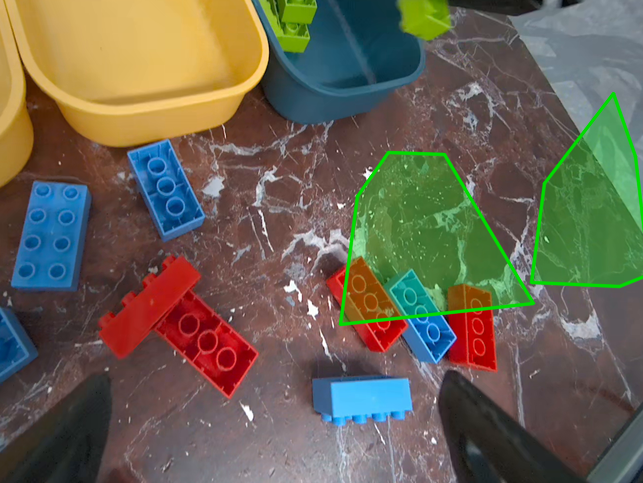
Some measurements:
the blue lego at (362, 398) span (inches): 2.8
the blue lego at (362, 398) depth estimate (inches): 9.0
